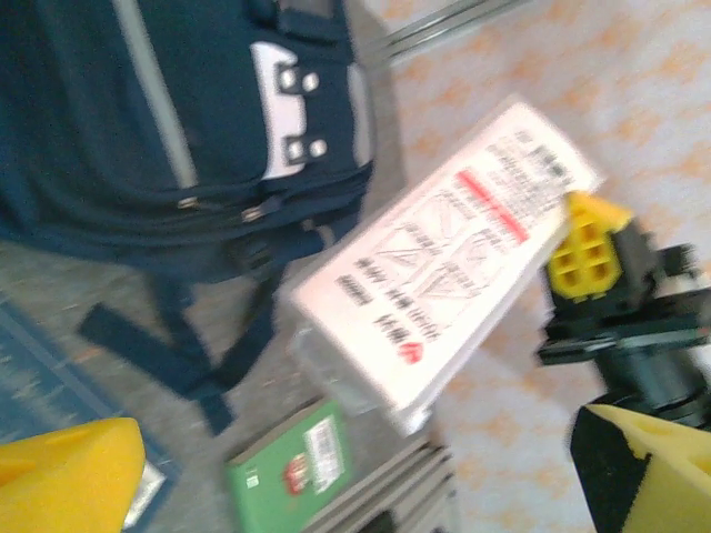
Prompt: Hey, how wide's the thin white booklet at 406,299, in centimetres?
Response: That'd be about 8.1 centimetres.

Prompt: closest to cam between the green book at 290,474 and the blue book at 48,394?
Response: Should be the blue book.

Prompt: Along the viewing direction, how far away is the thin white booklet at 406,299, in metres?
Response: 0.214 metres.

